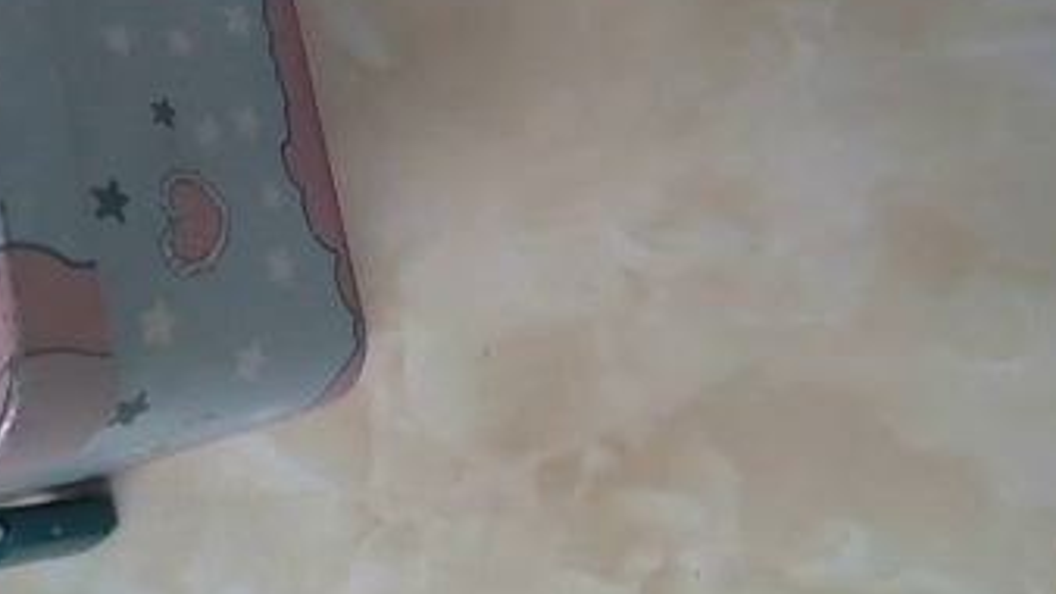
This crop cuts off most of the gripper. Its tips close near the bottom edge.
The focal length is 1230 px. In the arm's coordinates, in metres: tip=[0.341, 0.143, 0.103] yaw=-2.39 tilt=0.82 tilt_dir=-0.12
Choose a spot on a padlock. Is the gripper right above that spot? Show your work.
Padlock: at (26, 529)
Where the gripper would land: (888, 451)
Offset right in the picture ≈ -0.162 m
Offset up in the picture ≈ -0.024 m
Picture right, in the arm's axes = (cos(yaw), sin(yaw)) = (cos(-2.39), sin(-2.39)) = (-0.731, -0.683)
Picture up, in the arm's axes = (-sin(yaw), cos(yaw)) = (0.683, -0.731)
Move = offset right × picture right + offset up × picture up = -0.162 × (-0.731, -0.683) + (-0.024) × (0.683, -0.731) = (0.102, 0.128) m
New position = tip + move = (0.341, 0.143) + (0.102, 0.128) = (0.443, 0.271) m
Distance to move = √(0.102² + 0.128²) = 0.164 m
Lined up (within 0.02 m)? 0.164 ≥ 0.02, so no
